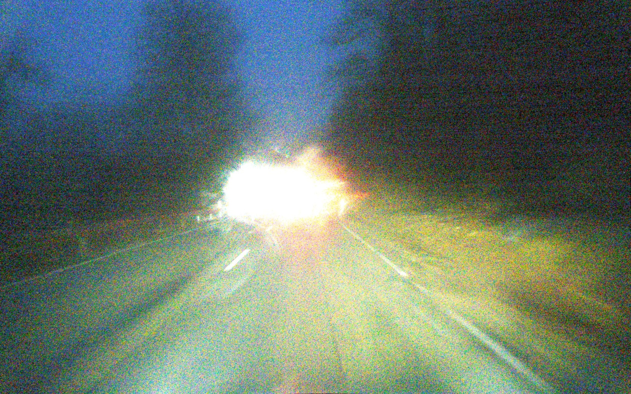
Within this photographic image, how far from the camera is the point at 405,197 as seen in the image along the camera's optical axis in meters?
34.8

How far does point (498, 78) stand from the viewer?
16910mm

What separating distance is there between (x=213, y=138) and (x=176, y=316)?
5479cm

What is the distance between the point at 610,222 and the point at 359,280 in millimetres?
4566

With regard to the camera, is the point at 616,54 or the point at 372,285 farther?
the point at 616,54

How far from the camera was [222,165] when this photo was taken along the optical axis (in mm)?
60309

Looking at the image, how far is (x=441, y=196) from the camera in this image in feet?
89.7

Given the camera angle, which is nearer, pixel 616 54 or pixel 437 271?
pixel 437 271

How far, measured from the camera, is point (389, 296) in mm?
8165

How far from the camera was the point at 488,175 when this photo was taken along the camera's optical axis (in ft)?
64.9

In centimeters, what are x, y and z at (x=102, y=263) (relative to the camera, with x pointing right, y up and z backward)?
(-517, -156, -1254)

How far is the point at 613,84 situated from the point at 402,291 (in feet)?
25.8

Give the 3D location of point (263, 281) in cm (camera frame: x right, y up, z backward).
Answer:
(-104, -152, -959)

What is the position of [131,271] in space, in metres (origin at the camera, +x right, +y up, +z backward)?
(-3.90, -1.52, -10.94)

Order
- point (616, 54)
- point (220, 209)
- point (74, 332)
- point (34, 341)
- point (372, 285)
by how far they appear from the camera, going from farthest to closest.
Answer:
point (220, 209) > point (616, 54) > point (372, 285) > point (74, 332) > point (34, 341)

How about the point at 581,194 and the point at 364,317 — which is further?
the point at 581,194

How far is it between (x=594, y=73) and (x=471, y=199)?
9944mm

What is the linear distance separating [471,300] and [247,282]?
3.80 meters

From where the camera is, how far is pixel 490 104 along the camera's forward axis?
64.9ft

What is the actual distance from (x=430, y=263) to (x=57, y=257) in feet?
34.6

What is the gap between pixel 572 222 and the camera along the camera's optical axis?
34.5ft

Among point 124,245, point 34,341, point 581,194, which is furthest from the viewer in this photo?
point 124,245

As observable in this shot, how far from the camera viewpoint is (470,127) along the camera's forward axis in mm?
23676
